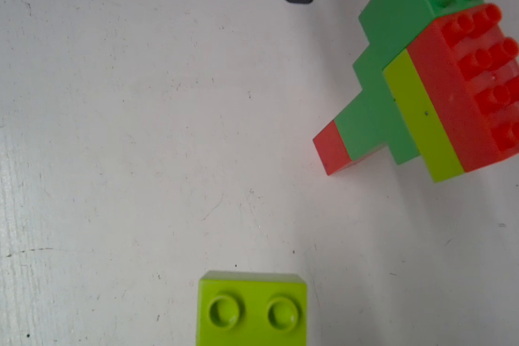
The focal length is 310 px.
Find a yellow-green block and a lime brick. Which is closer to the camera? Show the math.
Yellow-green block: at (401, 74), depth: about 16.4 cm
Lime brick: at (252, 307), depth: about 8.5 cm
Comparison: 8.5 < 16.4
Answer: lime brick
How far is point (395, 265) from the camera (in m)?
0.26
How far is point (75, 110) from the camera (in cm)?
23.1
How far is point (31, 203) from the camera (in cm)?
21.4
